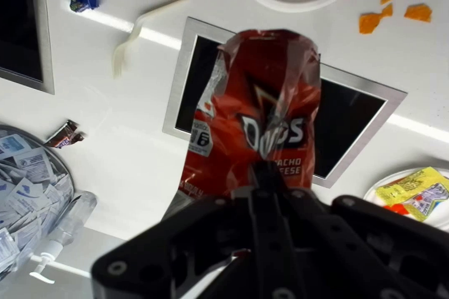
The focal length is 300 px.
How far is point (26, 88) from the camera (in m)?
0.49
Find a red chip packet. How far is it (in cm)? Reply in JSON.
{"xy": [260, 100], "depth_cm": 15.7}
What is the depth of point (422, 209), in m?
0.46
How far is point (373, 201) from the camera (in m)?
0.47
